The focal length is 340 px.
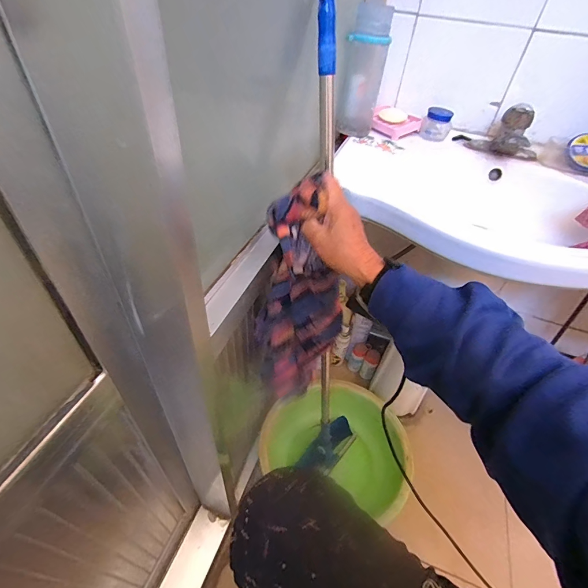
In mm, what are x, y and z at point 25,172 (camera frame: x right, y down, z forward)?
(-170, -77, 214)

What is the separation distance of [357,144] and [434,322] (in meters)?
0.443

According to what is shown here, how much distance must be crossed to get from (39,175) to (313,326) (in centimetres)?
37.9

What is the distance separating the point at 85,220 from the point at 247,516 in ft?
1.263

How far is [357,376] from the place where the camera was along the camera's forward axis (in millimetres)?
1080

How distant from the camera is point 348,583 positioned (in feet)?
1.227

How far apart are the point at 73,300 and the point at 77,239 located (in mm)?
53

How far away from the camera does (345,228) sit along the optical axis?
0.398 m

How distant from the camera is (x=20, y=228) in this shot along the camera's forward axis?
226mm

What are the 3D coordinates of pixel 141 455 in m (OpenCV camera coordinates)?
(-0.212, 0.224, 0.470)

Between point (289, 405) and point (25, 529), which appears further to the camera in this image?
point (289, 405)

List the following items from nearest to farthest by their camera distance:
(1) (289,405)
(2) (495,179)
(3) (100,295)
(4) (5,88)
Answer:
(4) (5,88) < (3) (100,295) < (2) (495,179) < (1) (289,405)

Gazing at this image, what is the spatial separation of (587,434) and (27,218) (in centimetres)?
40.4

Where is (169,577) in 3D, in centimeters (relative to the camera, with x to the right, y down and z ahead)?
(-25.6, 58.5, 69.7)

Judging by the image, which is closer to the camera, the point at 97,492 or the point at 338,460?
the point at 97,492

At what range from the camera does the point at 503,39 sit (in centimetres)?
62.8

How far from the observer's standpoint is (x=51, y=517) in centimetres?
33.8

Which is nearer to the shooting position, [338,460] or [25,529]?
[25,529]

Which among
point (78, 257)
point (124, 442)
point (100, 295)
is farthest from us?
point (124, 442)

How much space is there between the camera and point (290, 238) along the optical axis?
1.434 feet

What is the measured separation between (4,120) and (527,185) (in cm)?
76.2

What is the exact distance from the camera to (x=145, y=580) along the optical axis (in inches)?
24.88

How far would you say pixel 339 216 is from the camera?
40.6 cm
